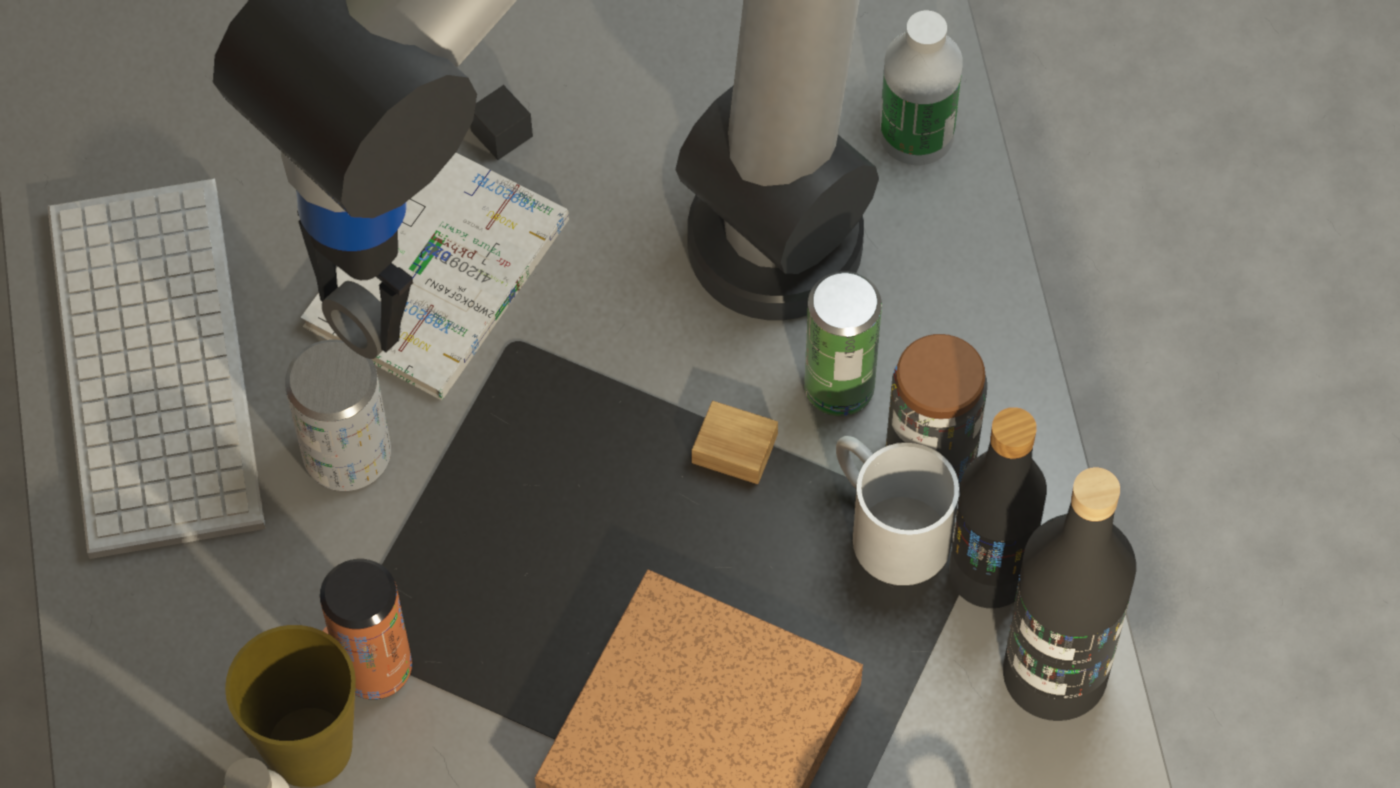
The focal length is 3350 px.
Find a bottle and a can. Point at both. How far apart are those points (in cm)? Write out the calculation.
Bottle: at (1070, 604), depth ≈ 222.9 cm
Can: at (338, 415), depth ≈ 238.1 cm
Offset across the image ≈ 51.8 cm
Depth offset = 238.1 - 222.9 = 15.2 cm
Distance = √(offset across the image² + depth offset²) = √(51.8² + 15.2²) = 54.0 cm
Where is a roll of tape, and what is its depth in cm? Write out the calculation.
Position in the image: (355, 318)
Opposite edges: (332, 292), (380, 340)
Span in pixels = √((380 - 332)² + (340 - 292)²) = 68 px
Real span ≈ 4.3 cm
Distance = focal length · real span / span in pixels = 3350 · 4.3 / 68 = 211.8 cm
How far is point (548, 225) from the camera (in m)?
2.574
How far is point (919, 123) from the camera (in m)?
2.561
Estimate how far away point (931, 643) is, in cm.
242.5
